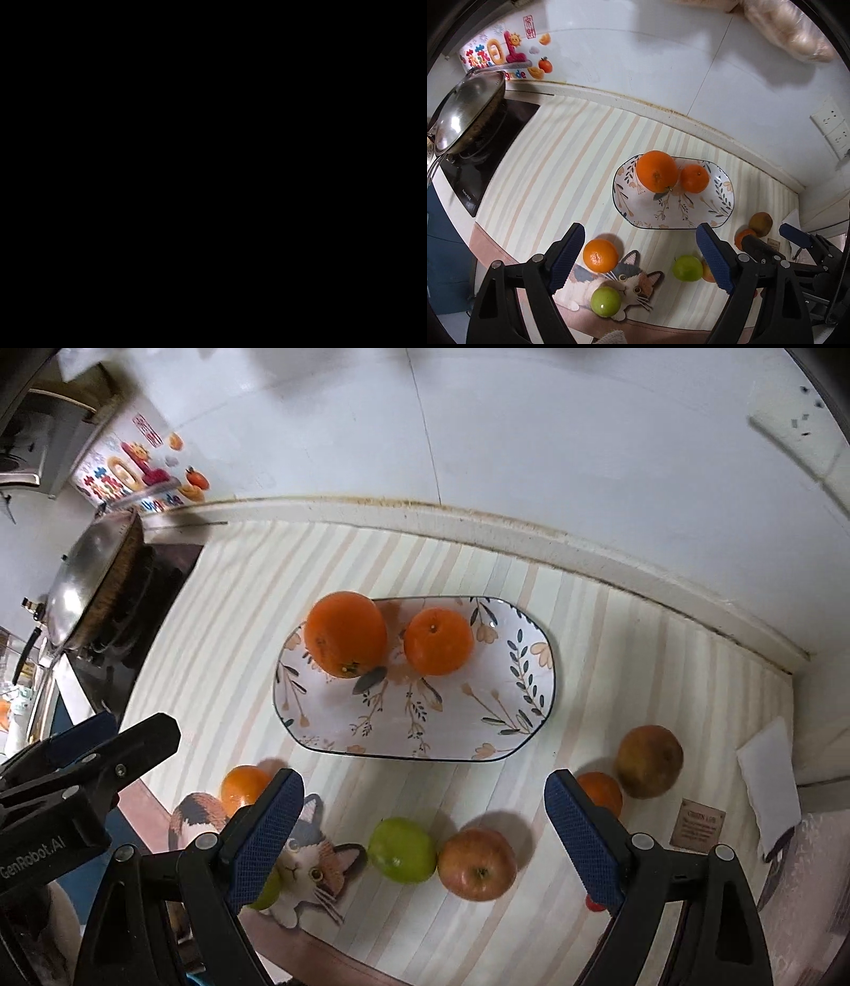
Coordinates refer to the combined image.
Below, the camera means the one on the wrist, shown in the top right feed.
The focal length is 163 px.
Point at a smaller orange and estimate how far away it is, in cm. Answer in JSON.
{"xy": [694, 177], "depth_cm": 31.1}
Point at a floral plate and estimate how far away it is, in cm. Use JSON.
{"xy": [691, 214], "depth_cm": 32.7}
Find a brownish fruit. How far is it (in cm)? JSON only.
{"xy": [761, 224], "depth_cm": 29.3}
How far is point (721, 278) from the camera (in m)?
0.068
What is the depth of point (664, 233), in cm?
31.5
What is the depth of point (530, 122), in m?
0.383
